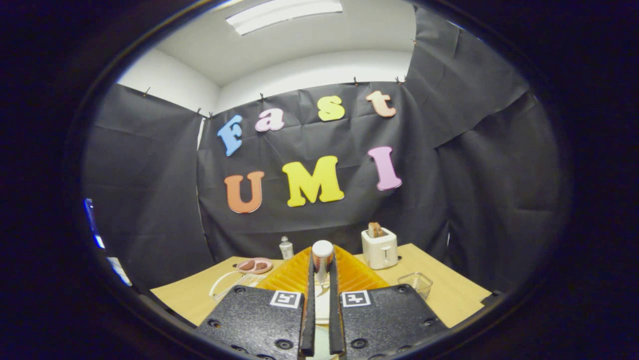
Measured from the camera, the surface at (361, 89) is 107 cm away.
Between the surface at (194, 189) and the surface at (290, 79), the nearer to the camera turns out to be the surface at (194, 189).
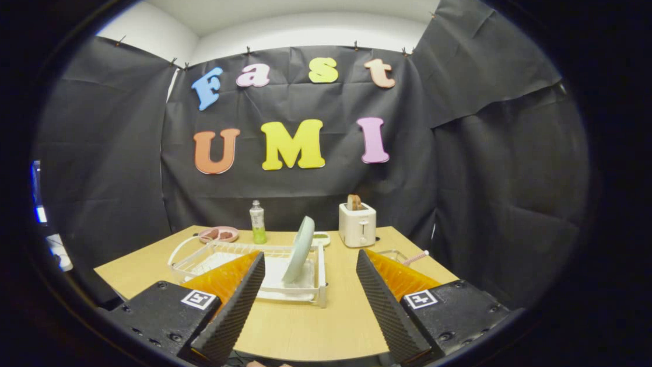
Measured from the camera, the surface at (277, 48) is 97 cm away.
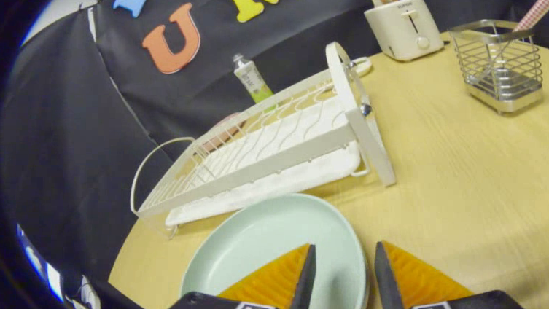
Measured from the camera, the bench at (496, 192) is 11 cm away.
